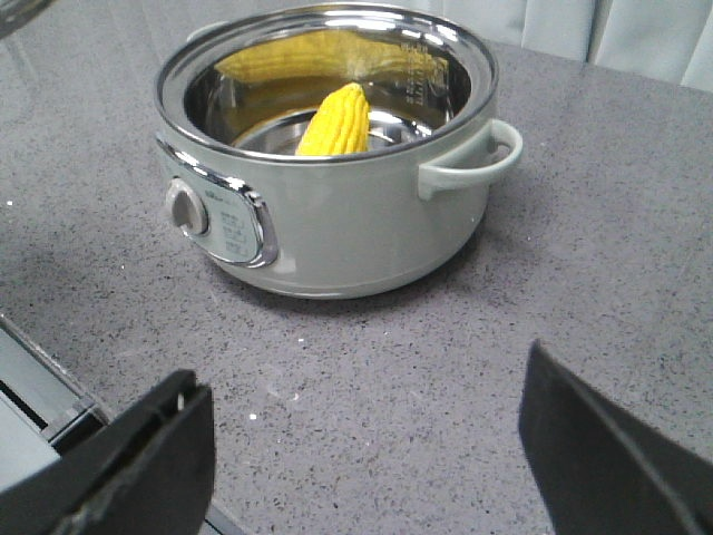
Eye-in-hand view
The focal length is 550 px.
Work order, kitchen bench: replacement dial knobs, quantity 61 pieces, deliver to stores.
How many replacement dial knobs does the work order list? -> 61 pieces
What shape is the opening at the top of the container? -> The opening is round.
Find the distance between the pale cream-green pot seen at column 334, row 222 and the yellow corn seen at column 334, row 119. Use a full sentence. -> Between the pale cream-green pot seen at column 334, row 222 and the yellow corn seen at column 334, row 119, the distance is 12.2 centimetres.
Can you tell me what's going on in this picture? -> A pale pot with a yellow ear of corn inside sits on a speckled grey surface, with dark gripper fingers in the foreground.
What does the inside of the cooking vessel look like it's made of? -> Shiny metal, probably stainless steel
